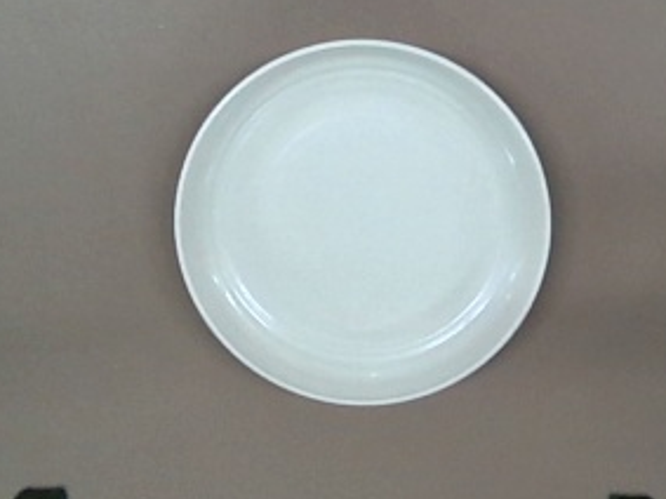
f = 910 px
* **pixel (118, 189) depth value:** 514 mm
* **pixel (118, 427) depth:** 550 mm
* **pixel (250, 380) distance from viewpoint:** 536 mm
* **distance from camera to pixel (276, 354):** 512 mm
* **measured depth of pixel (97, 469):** 558 mm
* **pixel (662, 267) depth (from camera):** 497 mm
